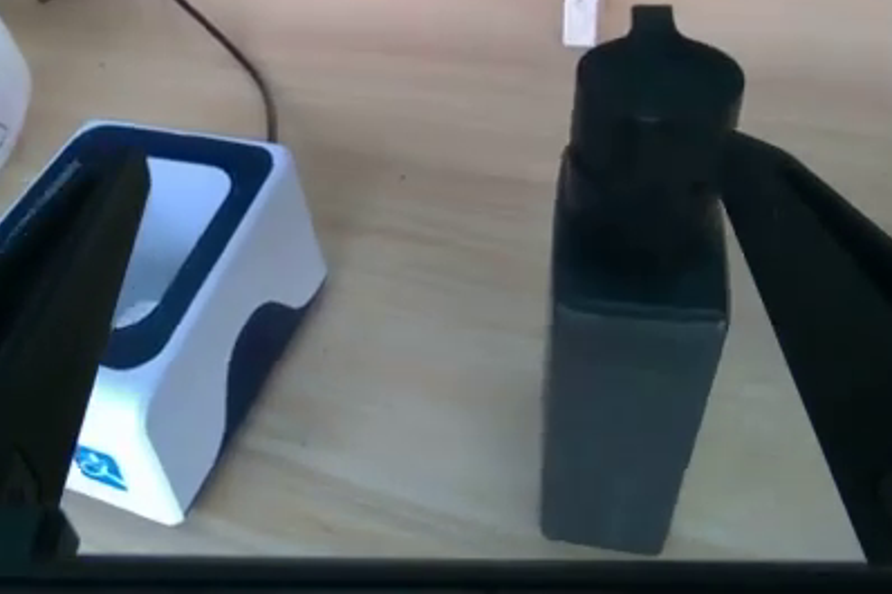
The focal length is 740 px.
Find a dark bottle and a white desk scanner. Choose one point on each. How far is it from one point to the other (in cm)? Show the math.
Dark bottle: pixel (637, 261), depth ≈ 13.9 cm
White desk scanner: pixel (229, 265), depth ≈ 22.0 cm
Offset in the image plane ≈ 9.5 cm
Depth offset = 22.0 − 13.9 = 8.1 cm
Total distance = √(offset in the image plane² + depth offset²) = √(9.5² + 8.1²) = 12.5 cm
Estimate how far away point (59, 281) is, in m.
0.087
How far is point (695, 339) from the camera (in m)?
0.135
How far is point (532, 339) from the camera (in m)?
0.264
